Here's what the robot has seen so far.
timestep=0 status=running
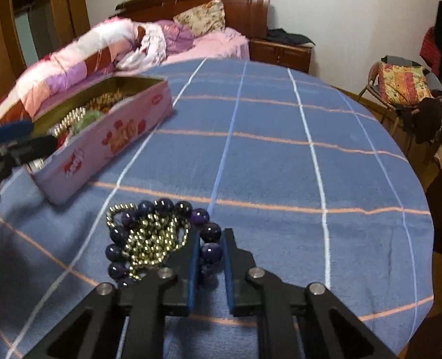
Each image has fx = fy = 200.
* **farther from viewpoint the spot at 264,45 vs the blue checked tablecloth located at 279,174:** spot at 264,45
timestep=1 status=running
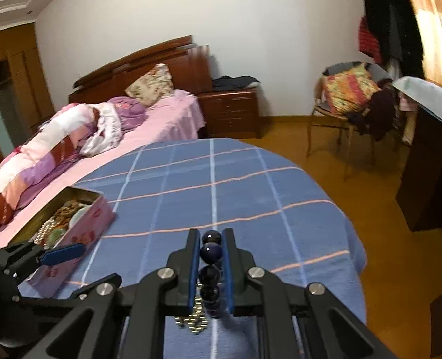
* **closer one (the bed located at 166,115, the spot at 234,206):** spot at 234,206
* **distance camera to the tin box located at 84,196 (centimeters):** 32
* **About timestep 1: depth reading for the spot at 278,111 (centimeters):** 200
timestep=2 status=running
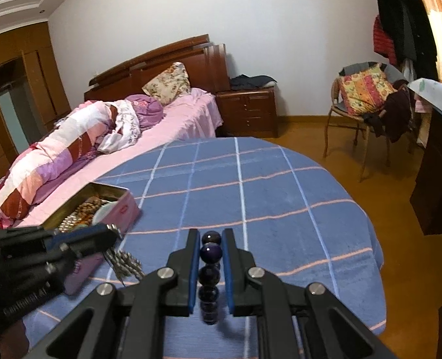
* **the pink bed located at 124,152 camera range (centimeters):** 97
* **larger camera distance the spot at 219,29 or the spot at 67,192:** spot at 219,29
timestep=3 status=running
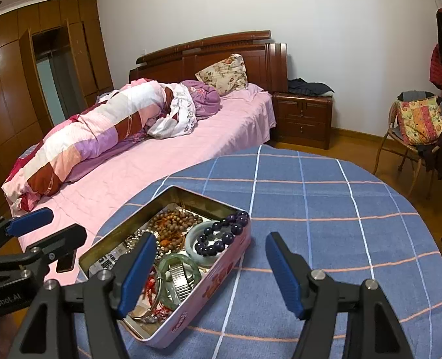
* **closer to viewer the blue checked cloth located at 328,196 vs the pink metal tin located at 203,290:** pink metal tin
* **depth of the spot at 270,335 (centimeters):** 16
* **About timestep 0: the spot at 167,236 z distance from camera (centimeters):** 13
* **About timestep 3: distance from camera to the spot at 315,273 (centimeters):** 7
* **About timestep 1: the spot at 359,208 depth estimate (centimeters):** 94
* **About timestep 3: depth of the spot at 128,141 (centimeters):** 97
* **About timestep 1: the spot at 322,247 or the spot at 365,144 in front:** spot at 322,247
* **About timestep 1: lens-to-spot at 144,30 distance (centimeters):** 160
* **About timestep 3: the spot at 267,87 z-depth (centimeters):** 165
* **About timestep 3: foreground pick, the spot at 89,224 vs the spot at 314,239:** spot at 314,239
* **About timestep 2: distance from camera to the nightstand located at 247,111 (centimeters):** 169
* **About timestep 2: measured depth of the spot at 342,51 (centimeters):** 142
